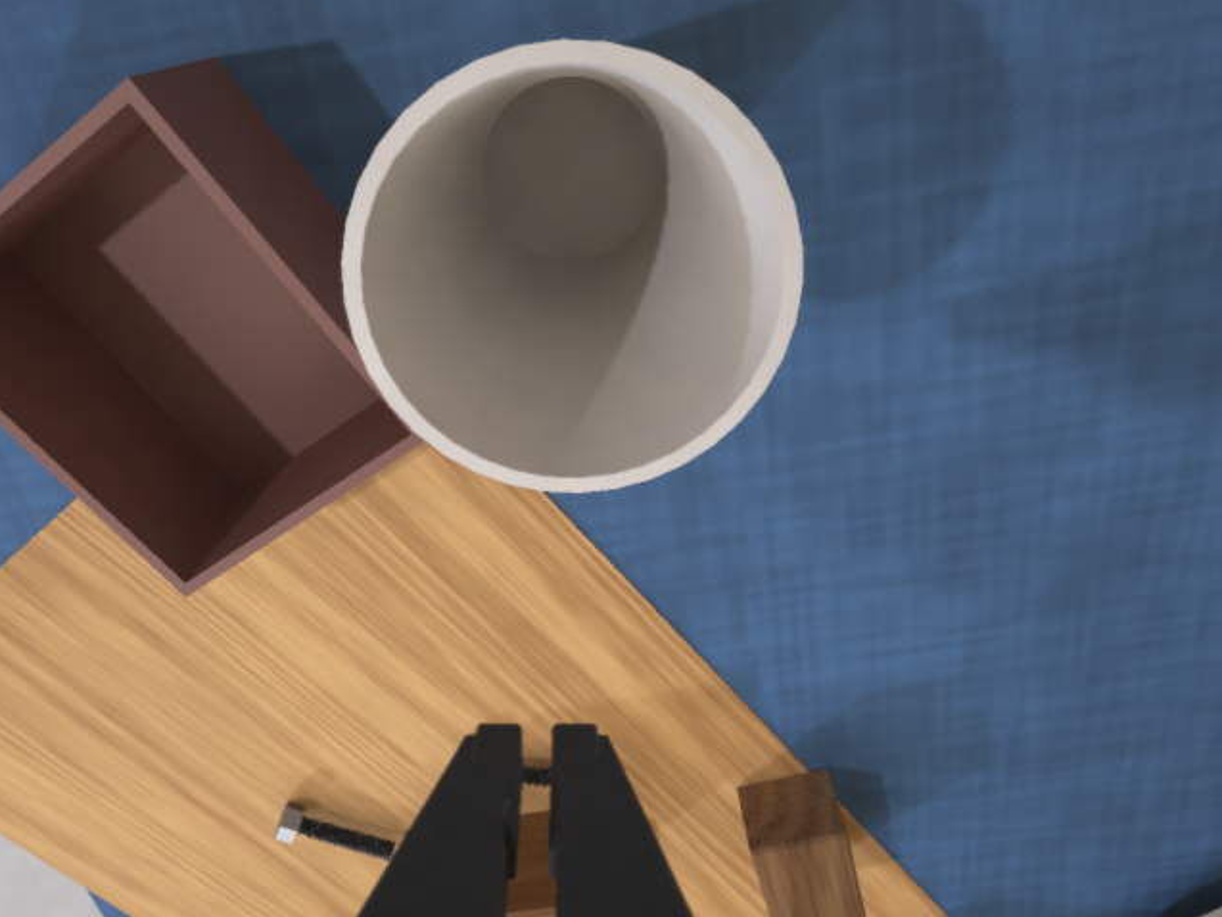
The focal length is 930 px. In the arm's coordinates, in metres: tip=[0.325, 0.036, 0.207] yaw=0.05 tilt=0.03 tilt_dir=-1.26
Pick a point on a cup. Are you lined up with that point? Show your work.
Cup: pixel (572, 265)
Going straight down, the gripper lands at: (554, 319)
Offset right in the image: about 0.005 m
Offset up in the image: about 0.018 m
Image right, in the arm's axes = (cos(yaw), sin(yaw)) = (cos(0.05), sin(0.05)) = (0.999, 0.050)
Image up, in the arm's axes = (-sin(yaw), cos(yaw)) = (-0.050, 0.999)
Move = offset right * image right + offset up * image up = 0.005 * (0.999, 0.050) + 0.018 * (-0.050, 0.999) = (0.004, 0.018) m
Goal = tip + move = (0.325, 0.036) + (0.004, 0.018) = (0.329, 0.054) m
Length of the move = sqrt(0.004^2 + 0.018^2) = 0.018 m
Lined up (within 0.02 m)? 0.018 < 0.02, so yes
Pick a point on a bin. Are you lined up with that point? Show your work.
Bin: pixel (164, 325)
Going straight down, the gripper lands at: (554, 319)
Offset right in the image: about -0.111 m
Offset up in the image: about 0.002 m
Image right, in the arm's axes = (cos(yaw), sin(yaw)) = (cos(0.05), sin(0.05)) = (0.999, 0.050)
Image up, in the arm's axes = (-sin(yaw), cos(yaw)) = (-0.050, 0.999)
Move = offset right * image right + offset up * image up = -0.111 * (0.999, 0.050) + 0.002 * (-0.050, 0.999) = (-0.111, -0.004) m
Goal = tip + move = (0.325, 0.036) + (-0.111, -0.004) = (0.214, 0.032) m
Length of the move = sqrt((-0.111)^2 + (-0.004)^2) = 0.111 m
Lined up (within 0.02 m)? 0.111 >= 0.02, so no
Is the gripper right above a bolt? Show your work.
Bolt: pixel (330, 833)
Going straight down, the gripper lands at: (554, 319)
Offset right in the image: about -0.089 m
Offset up in the image: about -0.199 m
Image right, in the arm's axes = (cos(yaw), sin(yaw)) = (cos(0.05), sin(0.05)) = (0.999, 0.050)
Image up, in the arm's axes = (-sin(yaw), cos(yaw)) = (-0.050, 0.999)
Move = offset right * image right + offset up * image up = -0.089 * (0.999, 0.050) + (-0.199) * (-0.050, 0.999) = (-0.079, -0.203) m
Goal = tip + move = (0.325, 0.036) + (-0.079, -0.203) = (0.246, -0.167) m
Length of the move = sqrt((-0.079)^2 + (-0.203)^2) = 0.218 m
Lined up (within 0.02 m)? 0.218 >= 0.02, so no
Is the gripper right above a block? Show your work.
Block: pixel (800, 852)
Going straight down, the gripper lands at: (554, 319)
Offset right in the image: about 0.083 m
Offset up in the image: about -0.183 m
Image right, in the arm's axes = (cos(yaw), sin(yaw)) = (cos(0.05), sin(0.05)) = (0.999, 0.050)
Image up, in the arm's axes = (-sin(yaw), cos(yaw)) = (-0.050, 0.999)
Move = offset right * image right + offset up * image up = 0.083 * (0.999, 0.050) + (-0.183) * (-0.050, 0.999) = (0.092, -0.179) m
Goal = tip + move = (0.325, 0.036) + (0.092, -0.179) = (0.417, -0.143) m
Length of the move = sqrt(0.092^2 + (-0.179)^2) = 0.201 m
Lined up (within 0.02 m)? 0.201 >= 0.02, so no
